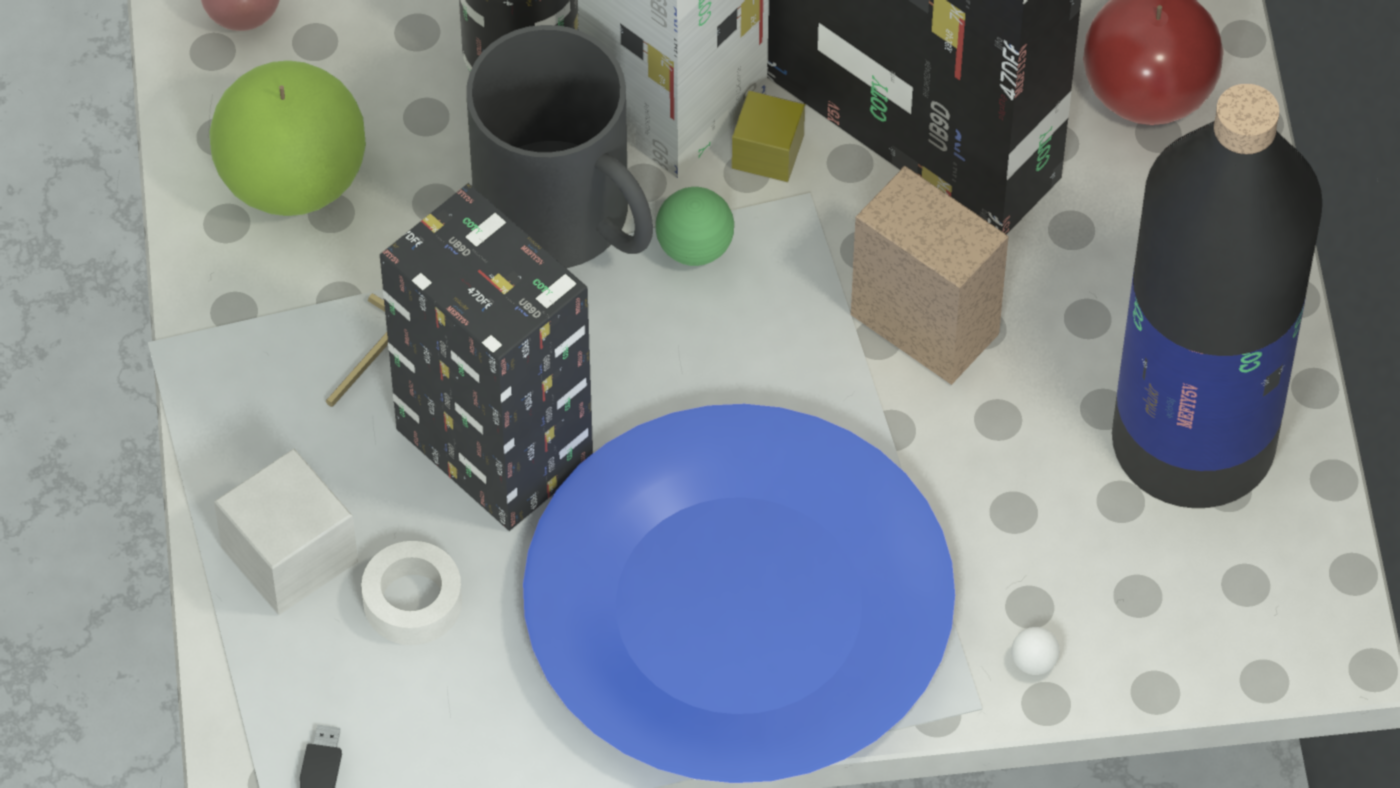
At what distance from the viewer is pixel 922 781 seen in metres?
3.518

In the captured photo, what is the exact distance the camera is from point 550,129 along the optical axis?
284.0cm

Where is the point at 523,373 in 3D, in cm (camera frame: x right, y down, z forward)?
(-8.9, -1.0, 261.0)

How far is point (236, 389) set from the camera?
2.773m

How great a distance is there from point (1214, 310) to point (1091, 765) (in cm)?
100.0

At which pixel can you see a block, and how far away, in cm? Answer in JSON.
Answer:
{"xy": [286, 531], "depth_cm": 266.9}

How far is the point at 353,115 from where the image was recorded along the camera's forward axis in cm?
279.4

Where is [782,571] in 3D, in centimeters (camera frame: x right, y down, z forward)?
(4.3, 9.3, 271.1)

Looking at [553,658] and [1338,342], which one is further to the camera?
[1338,342]

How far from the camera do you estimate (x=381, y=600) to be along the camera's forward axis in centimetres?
268.5

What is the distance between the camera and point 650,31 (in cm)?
274.4

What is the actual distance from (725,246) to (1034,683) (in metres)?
0.300

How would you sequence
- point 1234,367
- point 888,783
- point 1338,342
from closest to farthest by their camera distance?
point 1234,367, point 1338,342, point 888,783

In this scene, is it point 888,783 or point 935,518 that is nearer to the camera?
point 935,518

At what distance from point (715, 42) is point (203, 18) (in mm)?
313

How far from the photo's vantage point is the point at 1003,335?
279.2 cm

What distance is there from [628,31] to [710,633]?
1.075 ft

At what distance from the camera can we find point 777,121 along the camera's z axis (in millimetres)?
2824
